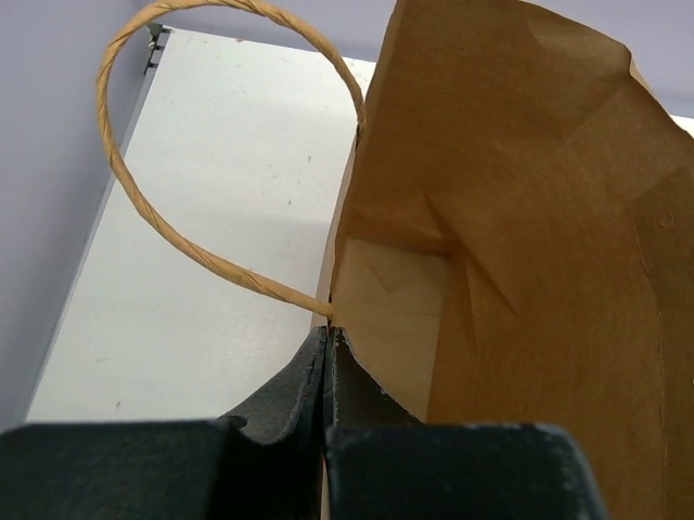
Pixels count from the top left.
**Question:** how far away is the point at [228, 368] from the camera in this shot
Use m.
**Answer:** Roughly 0.426m

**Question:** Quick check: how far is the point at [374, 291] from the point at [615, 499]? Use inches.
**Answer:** Roughly 10.6in

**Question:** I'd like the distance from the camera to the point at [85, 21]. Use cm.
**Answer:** Roughly 43.0cm

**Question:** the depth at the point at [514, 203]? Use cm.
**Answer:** Roughly 29.7cm

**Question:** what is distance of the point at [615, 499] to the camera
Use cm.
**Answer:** Roughly 19.2cm

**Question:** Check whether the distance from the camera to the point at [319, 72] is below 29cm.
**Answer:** No

